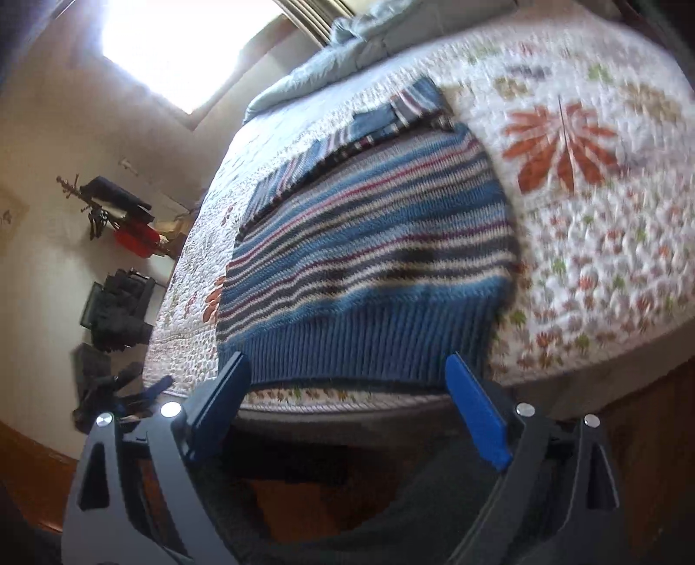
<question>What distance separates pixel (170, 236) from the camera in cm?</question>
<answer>approximately 238.8 cm</answer>
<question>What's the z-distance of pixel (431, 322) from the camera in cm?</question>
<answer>approximately 24.4 cm</answer>
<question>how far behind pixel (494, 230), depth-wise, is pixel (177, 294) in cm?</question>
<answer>approximately 56.4 cm</answer>
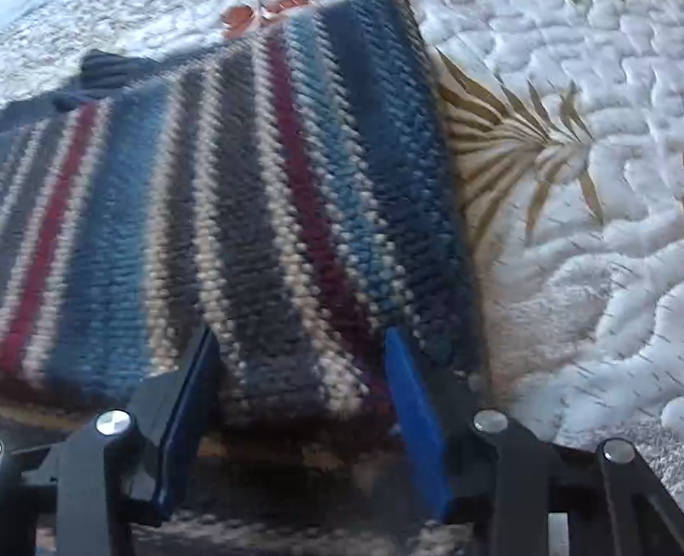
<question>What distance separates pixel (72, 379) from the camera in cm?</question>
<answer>approximately 12.0 cm</answer>
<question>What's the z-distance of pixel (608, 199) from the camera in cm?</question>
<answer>approximately 12.7 cm</answer>
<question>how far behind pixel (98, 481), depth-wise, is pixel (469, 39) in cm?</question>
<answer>approximately 11.5 cm</answer>
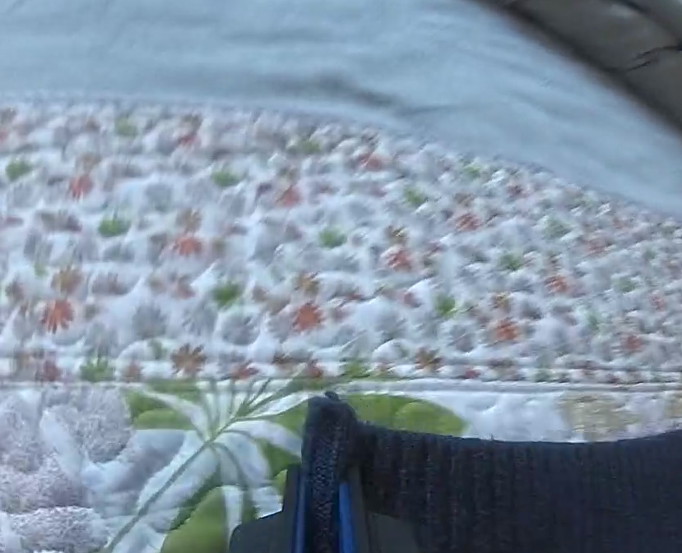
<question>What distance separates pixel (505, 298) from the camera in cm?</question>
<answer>approximately 25.1 cm</answer>
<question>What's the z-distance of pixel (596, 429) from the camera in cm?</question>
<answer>approximately 22.6 cm</answer>
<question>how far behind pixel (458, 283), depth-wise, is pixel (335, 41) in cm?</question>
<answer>approximately 9.5 cm</answer>
